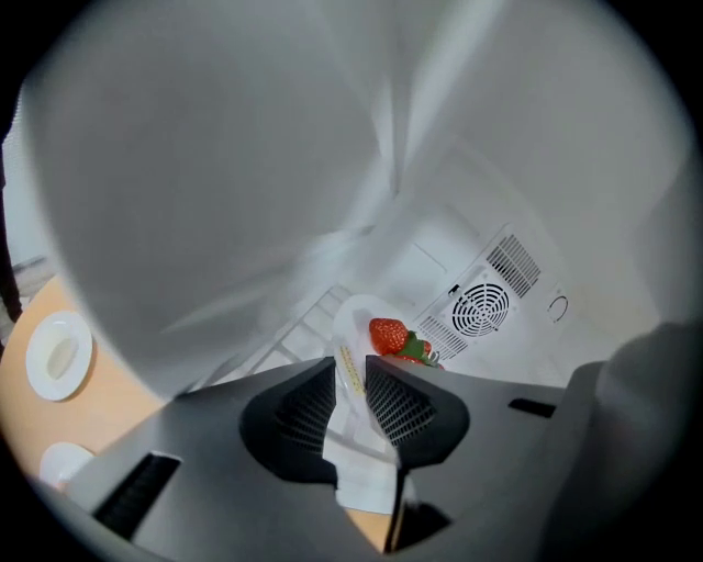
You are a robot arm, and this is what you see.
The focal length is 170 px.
Looking at the point at column 478, row 362 and the point at column 456, row 173, the one further back is the point at column 478, row 362.
The distance between the camera and the point at column 414, row 359 comes out to 116 millimetres.
Along the camera's viewing axis, the point at column 408, row 268 is 195 millimetres out.
Looking through the camera, the point at column 380, row 231 is about 187 millimetres away.
Seen from the camera, the point at column 459, row 236 lies at a depth of 165 millimetres.
Relative to the camera, the point at column 482, row 184 sits at a depth of 137 millimetres.
